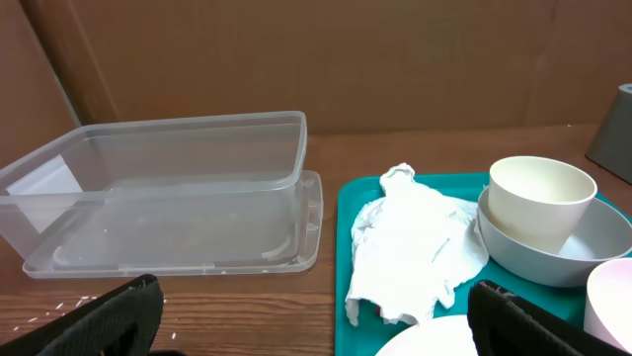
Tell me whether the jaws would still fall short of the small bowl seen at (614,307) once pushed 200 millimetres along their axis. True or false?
False
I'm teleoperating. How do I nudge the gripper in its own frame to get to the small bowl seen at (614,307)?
Right by 21.9 centimetres, then down by 11.4 centimetres, then forward by 9.8 centimetres
